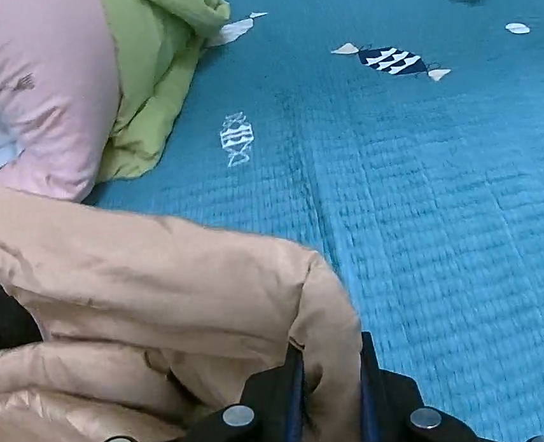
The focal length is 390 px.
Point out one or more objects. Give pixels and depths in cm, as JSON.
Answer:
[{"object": "teal bed cover", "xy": [485, 213], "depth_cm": 35.1}]

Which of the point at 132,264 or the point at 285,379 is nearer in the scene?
the point at 285,379

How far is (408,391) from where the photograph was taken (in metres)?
0.084

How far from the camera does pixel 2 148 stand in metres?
0.430

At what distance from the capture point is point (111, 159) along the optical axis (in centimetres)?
50.5

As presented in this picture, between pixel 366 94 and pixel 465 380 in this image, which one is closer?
pixel 465 380

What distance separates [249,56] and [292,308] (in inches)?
22.54

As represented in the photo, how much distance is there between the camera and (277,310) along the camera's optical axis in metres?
0.111

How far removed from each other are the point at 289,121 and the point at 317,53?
16.0 centimetres

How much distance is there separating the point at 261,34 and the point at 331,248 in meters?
0.443

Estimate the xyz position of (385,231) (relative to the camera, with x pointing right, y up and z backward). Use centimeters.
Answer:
(10.8, -1.0, -37.1)

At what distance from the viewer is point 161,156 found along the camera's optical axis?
1.686 feet

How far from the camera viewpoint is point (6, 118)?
375 mm

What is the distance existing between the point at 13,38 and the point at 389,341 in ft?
1.581

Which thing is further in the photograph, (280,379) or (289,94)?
(289,94)

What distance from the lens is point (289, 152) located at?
1.499ft

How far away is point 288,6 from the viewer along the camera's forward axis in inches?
27.03

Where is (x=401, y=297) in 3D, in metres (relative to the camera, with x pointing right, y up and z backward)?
(0.112, -0.067, -0.330)
